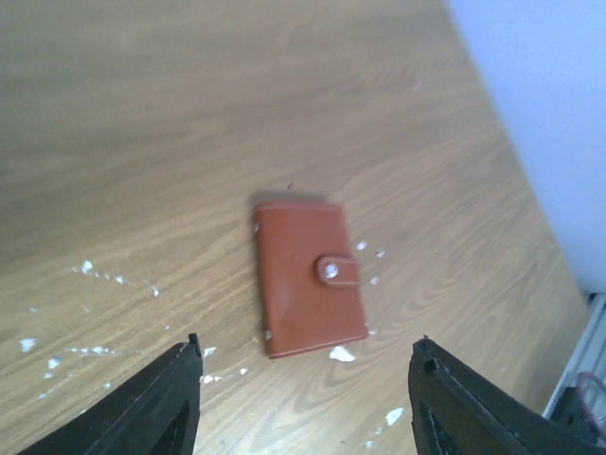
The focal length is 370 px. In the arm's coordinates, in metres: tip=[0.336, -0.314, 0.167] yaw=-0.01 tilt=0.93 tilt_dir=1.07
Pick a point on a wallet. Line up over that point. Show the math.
Wallet: pixel (308, 269)
Where the gripper would land: (166, 365)
Offset right in the picture ≈ 0.086 m
Offset up in the picture ≈ 0.064 m
Picture right, in the arm's axes = (cos(yaw), sin(yaw)) = (cos(-0.01), sin(-0.01)) = (1.000, -0.010)
Picture up, in the arm's axes = (-sin(yaw), cos(yaw)) = (0.010, 1.000)
Move = offset right * picture right + offset up * picture up = 0.086 * (1.000, -0.010) + 0.064 * (0.010, 1.000) = (0.087, 0.063) m
New position = tip + move = (0.336, -0.314) + (0.087, 0.063) = (0.423, -0.251) m
Length of the move = sqrt(0.087^2 + 0.063^2) = 0.107 m
Lined up to begin with (within 0.02 m)? 0.107 >= 0.02, so no
